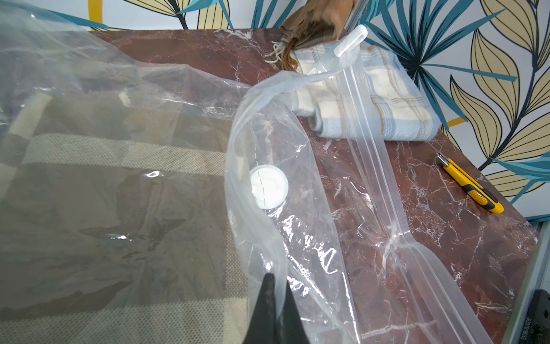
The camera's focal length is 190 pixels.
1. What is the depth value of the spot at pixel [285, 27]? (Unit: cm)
52.8
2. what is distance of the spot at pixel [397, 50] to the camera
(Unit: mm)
582
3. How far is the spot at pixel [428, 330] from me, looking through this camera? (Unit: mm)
255
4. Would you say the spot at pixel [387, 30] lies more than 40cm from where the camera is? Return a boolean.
True
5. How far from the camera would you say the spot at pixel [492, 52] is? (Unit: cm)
43.3
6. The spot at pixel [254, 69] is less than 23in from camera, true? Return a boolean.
True
